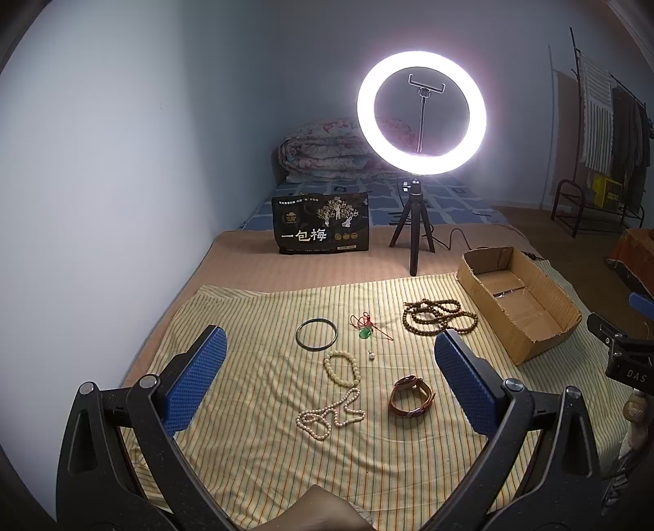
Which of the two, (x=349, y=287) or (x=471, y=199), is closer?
(x=349, y=287)

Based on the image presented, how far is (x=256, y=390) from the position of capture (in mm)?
324

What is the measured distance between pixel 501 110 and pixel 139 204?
216.4 centimetres

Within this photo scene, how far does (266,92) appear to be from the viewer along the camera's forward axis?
3.461ft

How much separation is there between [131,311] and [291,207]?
43.2cm

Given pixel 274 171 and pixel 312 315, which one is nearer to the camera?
pixel 312 315

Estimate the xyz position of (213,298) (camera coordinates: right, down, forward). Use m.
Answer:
(-0.245, 0.086, 0.498)

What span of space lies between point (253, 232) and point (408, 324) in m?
0.535

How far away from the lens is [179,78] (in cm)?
44.1

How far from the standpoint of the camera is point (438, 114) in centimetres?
143.2

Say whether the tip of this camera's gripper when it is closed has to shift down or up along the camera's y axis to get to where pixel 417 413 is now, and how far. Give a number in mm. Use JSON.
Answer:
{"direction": "down", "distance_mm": 161}

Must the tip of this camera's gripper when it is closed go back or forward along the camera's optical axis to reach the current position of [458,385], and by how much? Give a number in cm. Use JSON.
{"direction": "back", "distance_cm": 5.2}

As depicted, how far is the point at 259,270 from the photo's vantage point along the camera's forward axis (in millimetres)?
587

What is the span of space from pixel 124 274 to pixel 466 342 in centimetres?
62.6

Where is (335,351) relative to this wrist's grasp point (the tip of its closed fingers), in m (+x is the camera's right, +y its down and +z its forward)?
(0.012, 0.110, 0.243)

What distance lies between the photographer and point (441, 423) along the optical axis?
0.251m

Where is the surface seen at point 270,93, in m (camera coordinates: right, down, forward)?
(-0.306, -0.883, 1.124)

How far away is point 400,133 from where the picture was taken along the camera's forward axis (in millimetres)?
1094

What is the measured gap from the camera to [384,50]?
1.191 meters

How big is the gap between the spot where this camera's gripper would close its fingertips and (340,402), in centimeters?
23.4

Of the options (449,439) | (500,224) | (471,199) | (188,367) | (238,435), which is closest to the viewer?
(188,367)

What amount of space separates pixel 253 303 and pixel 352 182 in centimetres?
90.3

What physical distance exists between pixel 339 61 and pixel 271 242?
4.465 ft

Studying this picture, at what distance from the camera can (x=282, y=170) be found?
137.0cm

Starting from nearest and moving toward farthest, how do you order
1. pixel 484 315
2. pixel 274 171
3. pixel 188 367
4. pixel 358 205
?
pixel 188 367 → pixel 484 315 → pixel 358 205 → pixel 274 171

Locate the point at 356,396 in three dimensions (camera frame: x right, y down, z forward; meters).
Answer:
(0.039, 0.188, 0.306)

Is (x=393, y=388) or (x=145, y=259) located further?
(x=145, y=259)
